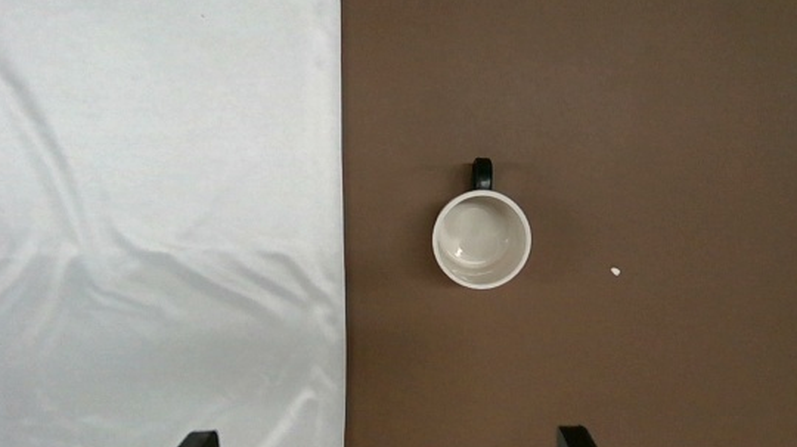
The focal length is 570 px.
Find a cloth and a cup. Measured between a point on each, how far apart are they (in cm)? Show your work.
Cloth: pixel (148, 182), depth: about 62.6 cm
Cup: pixel (481, 227), depth: about 63.1 cm
Difference across the image: about 37.1 cm
Depth difference = 63.1 - 62.6 = 0.5 cm
Distance = sqrt(difference across the image^2 + depth difference^2) = sqrt(37.1^2 + 0.5^2) = 37.1 cm
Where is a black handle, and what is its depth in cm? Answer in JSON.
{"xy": [481, 168], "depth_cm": 59.7}
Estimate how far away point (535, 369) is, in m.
0.652
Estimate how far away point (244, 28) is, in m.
0.609
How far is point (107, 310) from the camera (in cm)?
64.1
